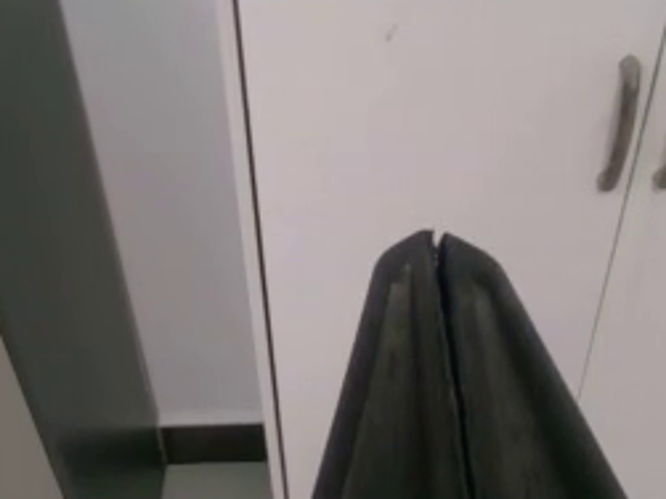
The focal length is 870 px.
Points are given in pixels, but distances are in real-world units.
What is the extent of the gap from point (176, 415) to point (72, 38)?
0.48 meters

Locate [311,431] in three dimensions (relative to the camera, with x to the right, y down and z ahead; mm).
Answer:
(-17, 152, 706)

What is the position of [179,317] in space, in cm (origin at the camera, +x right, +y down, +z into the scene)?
(-17.2, 7.8, 97.1)

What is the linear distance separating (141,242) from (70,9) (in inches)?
9.73

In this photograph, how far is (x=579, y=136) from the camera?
55.4 centimetres

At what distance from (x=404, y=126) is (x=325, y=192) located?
69mm

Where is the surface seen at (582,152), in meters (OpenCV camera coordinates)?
(0.164, -0.063, 0.561)

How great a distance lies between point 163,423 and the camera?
1.07 metres

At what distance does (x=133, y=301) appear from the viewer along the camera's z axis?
0.96m

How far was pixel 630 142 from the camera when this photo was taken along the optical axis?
560 millimetres

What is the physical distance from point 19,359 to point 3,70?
0.21 metres

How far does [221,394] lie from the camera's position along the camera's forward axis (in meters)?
1.04

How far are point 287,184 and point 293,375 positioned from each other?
178mm

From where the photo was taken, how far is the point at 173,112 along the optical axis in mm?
823

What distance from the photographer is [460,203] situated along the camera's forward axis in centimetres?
57.9

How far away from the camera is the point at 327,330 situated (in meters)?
0.65

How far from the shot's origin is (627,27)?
518mm

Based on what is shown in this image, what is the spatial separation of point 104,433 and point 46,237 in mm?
233
